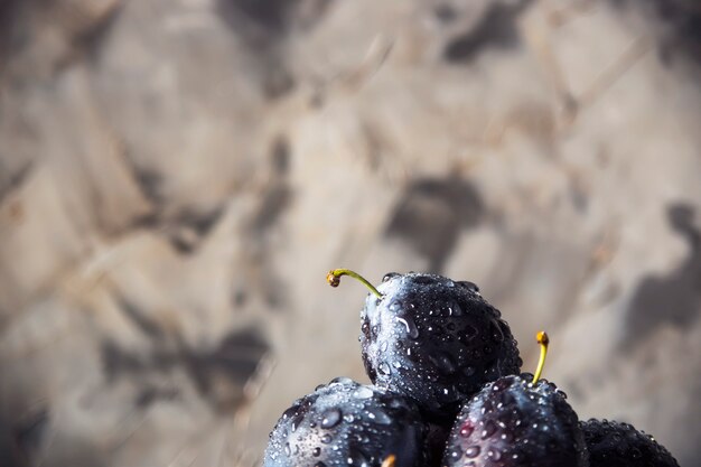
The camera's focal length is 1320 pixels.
How far away does the yellow plum stem located at (340, 272) sit from the point where this was shot?
Answer: 35.3 centimetres.
How far away does the plum stem located at (543, 353) sit from the point where this was shot?
Answer: 32.2 centimetres.
How far away does the plum with glossy skin located at (435, 342) sit from the point where this was shot?
Answer: 32.8 centimetres.
